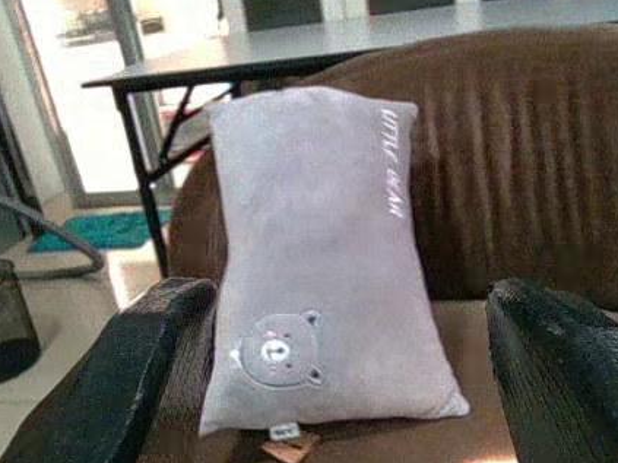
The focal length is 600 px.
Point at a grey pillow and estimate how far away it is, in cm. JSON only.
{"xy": [314, 273], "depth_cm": 60.1}
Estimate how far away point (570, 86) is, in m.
0.787
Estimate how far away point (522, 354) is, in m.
0.089
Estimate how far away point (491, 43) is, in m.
0.849
